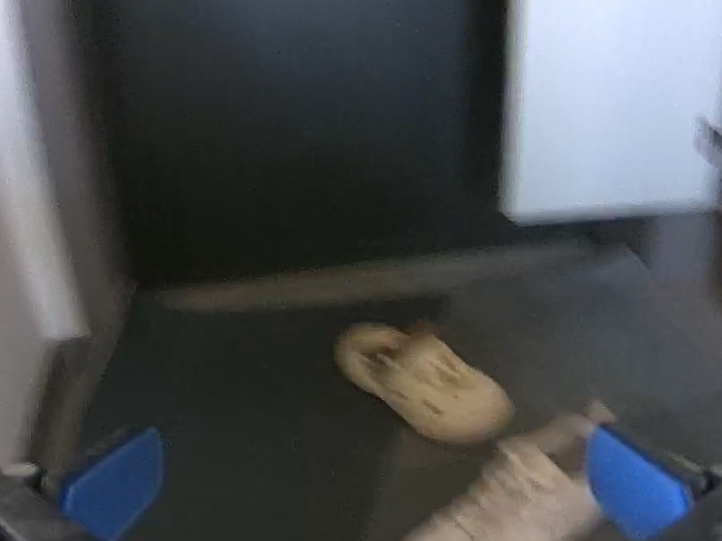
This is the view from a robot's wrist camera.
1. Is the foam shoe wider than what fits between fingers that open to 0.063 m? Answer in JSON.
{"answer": true}
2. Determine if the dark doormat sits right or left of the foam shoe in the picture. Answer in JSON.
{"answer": "left"}
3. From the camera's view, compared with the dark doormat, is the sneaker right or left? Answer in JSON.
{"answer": "right"}
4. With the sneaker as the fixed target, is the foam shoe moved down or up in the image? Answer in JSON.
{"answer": "down"}
